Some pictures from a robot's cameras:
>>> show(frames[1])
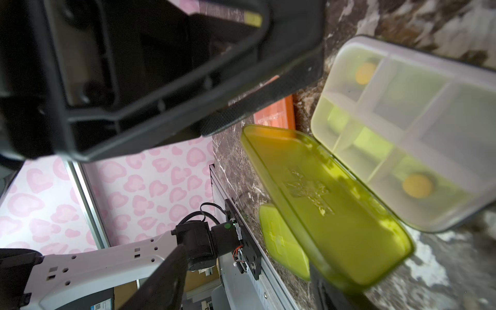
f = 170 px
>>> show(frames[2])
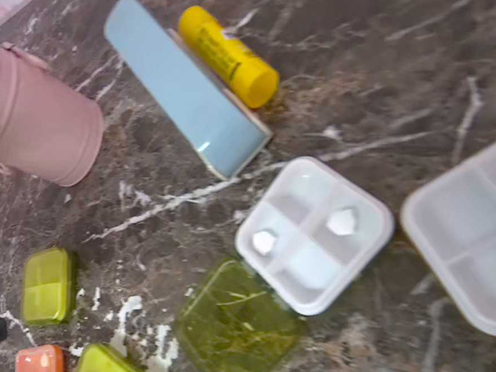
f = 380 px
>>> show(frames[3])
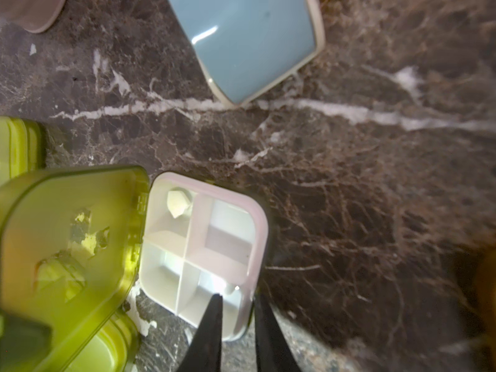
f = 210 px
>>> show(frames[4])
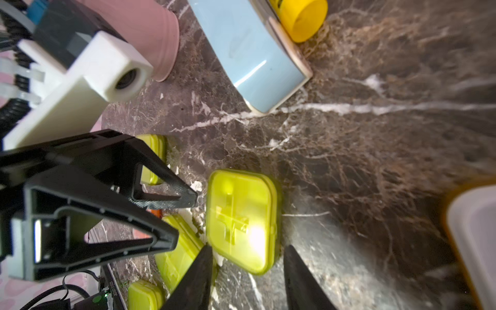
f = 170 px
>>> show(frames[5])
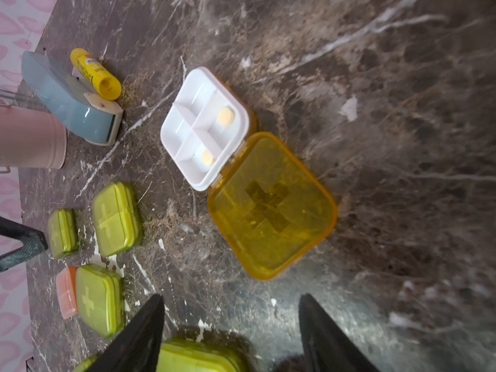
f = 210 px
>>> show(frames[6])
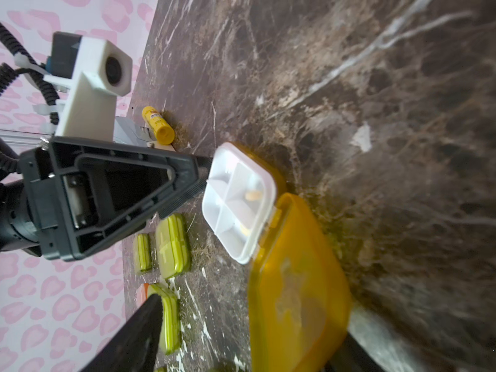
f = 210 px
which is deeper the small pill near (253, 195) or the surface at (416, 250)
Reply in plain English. Probably the small pill near (253, 195).
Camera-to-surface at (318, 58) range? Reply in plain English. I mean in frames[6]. I'd estimate 116 millimeters.
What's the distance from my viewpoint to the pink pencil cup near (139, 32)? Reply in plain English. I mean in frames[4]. 198 millimeters or so.
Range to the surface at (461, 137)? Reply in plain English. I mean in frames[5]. That's 96 millimeters.
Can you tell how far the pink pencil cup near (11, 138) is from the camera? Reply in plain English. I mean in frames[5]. It's about 271 millimeters away.
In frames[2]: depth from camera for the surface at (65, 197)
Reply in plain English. The depth is 375 millimeters.
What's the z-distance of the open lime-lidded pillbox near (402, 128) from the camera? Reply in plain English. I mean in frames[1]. About 85 millimeters from the camera.
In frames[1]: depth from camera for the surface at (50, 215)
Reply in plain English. 525 millimeters.
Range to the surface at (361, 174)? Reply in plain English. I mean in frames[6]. The camera is 100 millimeters from the surface at (361, 174).
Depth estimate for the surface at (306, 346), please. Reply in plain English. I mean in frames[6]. It's roughly 86 millimeters from the lens.
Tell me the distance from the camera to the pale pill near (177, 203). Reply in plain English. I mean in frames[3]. Maybe 104 millimeters.
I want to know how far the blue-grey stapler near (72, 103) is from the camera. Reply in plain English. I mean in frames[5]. Approximately 194 millimeters.
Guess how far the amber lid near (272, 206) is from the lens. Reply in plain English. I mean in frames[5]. That's 139 millimeters.
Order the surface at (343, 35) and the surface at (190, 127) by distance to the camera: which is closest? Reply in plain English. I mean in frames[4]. Closer: the surface at (343, 35)
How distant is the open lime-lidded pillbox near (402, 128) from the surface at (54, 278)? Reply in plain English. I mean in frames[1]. It's about 431 millimeters.
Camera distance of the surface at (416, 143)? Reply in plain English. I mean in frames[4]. The surface at (416, 143) sits about 88 millimeters away.
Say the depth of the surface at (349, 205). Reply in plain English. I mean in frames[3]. Close to 91 millimeters.
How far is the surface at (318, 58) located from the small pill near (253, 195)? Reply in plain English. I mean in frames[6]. My estimate is 80 millimeters.
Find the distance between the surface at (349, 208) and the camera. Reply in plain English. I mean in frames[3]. It's roughly 91 millimeters from the lens.
